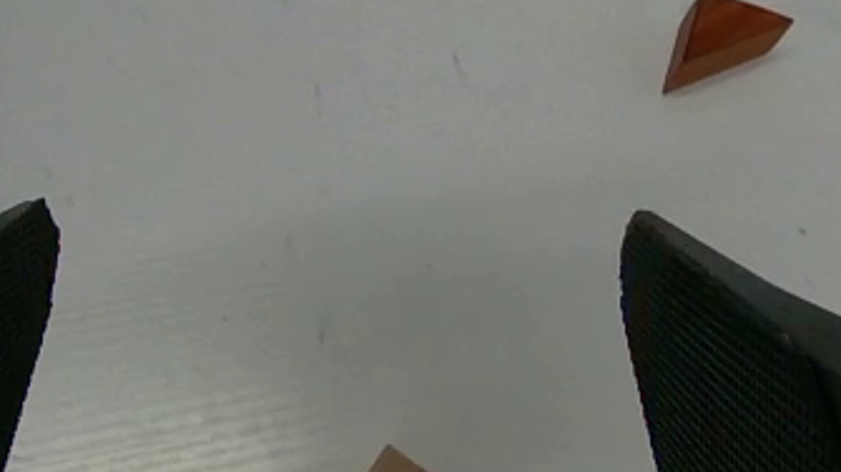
1. Suppose the wedge gets bumped rightward in the photo. Does that move it toward the centre?
No.
2. If I crop the image to keep only what lies right of the gripper, will the wedge still be in the crop?
Yes.
